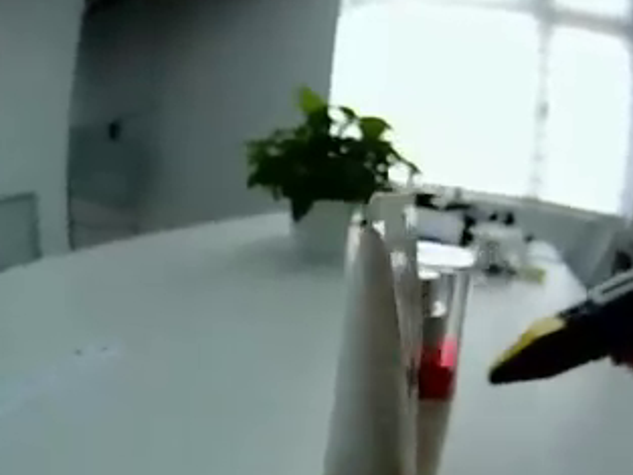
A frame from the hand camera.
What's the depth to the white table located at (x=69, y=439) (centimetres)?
~27 cm
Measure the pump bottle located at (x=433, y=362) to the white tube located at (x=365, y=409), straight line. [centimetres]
~6 cm
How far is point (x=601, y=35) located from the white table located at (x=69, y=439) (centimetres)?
~268 cm
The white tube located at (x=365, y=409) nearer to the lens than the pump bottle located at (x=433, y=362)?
yes
